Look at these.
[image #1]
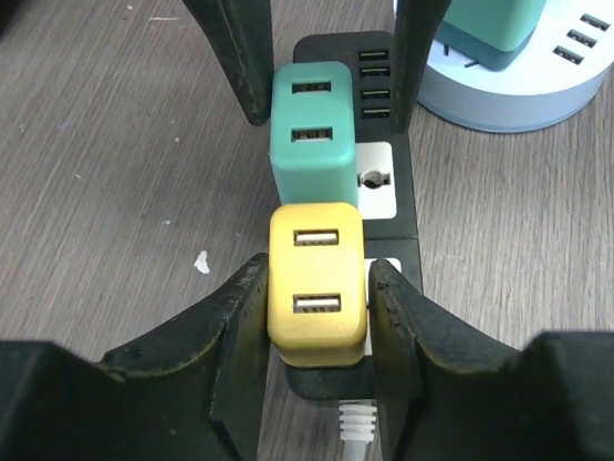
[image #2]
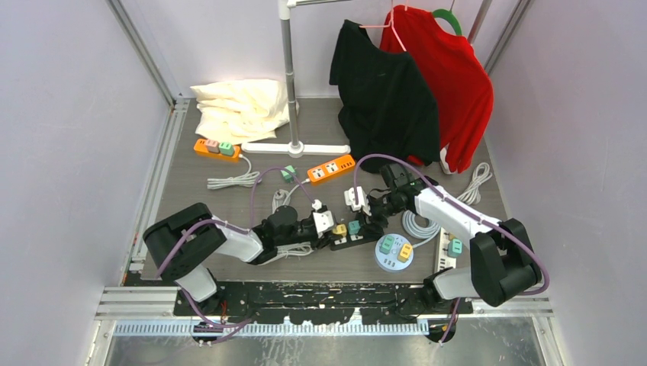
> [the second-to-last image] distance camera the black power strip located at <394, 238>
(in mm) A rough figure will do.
approximately 176 mm
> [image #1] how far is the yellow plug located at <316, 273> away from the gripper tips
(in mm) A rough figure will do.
approximately 25 mm
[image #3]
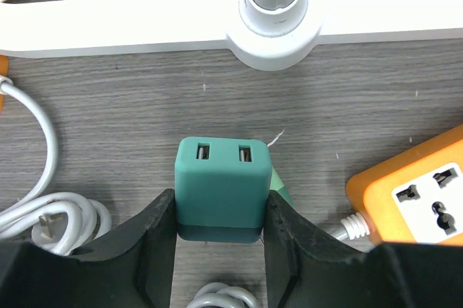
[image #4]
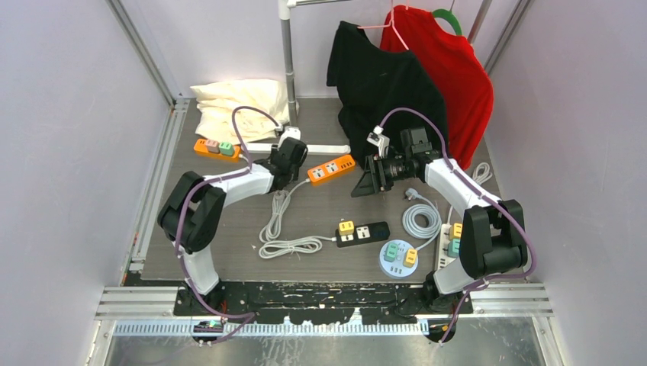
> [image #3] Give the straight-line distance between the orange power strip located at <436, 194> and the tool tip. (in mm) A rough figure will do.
approximately 108 mm
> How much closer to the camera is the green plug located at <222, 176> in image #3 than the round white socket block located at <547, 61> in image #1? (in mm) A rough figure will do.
91 mm
